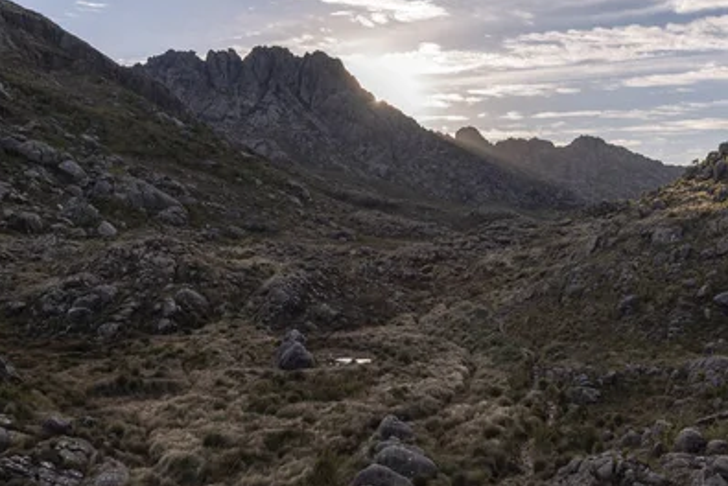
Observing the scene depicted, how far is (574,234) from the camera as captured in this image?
73634 mm

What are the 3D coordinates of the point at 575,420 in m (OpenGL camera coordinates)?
(9.80, -8.16, -25.21)

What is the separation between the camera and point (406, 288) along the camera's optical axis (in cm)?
6179

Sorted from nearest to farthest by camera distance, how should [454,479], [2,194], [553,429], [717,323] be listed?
[454,479], [553,429], [717,323], [2,194]

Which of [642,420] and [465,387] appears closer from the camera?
[642,420]

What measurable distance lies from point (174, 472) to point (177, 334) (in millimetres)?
18697

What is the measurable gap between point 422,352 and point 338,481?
1954 centimetres

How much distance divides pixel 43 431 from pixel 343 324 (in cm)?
2466

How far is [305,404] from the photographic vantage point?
28.9 m

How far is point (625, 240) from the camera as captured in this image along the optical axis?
45545mm

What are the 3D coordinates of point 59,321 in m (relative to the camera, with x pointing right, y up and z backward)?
(-19.09, -4.84, -38.16)

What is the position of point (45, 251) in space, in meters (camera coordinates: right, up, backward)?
(-25.01, -0.49, -47.29)

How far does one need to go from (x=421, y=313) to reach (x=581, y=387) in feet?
79.4

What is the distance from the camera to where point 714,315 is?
106 ft

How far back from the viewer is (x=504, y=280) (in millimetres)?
57559

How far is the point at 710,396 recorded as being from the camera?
24.1 m

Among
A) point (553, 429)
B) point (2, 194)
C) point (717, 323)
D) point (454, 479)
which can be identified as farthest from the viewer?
point (2, 194)

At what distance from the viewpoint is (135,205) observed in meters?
70.3

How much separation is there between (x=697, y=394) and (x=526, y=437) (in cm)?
847

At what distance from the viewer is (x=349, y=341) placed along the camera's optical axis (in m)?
41.6

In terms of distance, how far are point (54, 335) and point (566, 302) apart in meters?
35.3

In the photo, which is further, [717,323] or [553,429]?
[717,323]
